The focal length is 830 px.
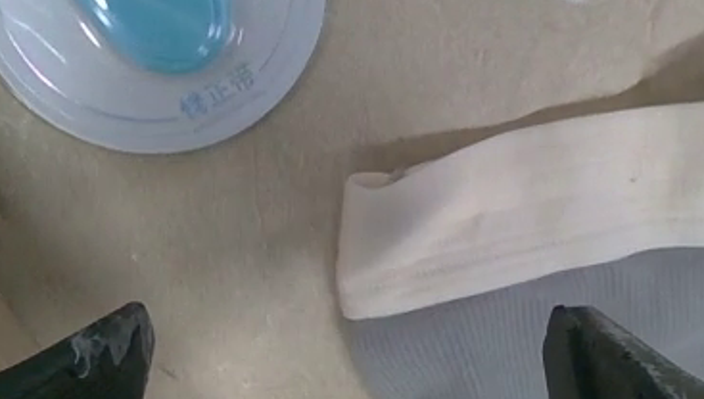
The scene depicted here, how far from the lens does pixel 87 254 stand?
0.185 metres

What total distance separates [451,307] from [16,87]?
0.361 feet

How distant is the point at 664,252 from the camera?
21.0 cm

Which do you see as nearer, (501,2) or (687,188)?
(501,2)

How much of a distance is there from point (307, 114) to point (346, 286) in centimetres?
4.3

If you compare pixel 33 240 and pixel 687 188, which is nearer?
pixel 33 240

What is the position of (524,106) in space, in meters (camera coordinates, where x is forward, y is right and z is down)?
(0.192, 0.041, -0.022)

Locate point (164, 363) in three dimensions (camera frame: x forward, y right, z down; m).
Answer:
(0.195, -0.043, 0.038)

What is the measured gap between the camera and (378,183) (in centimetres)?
19.1

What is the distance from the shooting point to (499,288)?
20.5cm

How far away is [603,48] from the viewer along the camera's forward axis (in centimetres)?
19.1

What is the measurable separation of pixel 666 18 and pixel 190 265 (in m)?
0.126

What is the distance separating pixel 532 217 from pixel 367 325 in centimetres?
4.8

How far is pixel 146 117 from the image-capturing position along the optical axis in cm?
17.4

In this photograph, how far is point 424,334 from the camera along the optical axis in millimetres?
205

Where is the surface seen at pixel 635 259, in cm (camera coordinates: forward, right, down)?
(20.9, 7.4, 1.6)

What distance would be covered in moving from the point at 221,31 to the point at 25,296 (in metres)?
0.076

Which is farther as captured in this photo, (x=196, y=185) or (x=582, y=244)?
(x=582, y=244)

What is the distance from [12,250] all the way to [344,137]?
7.5cm

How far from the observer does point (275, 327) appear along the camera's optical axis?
19.7 centimetres

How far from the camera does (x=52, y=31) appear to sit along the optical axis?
0.166 metres
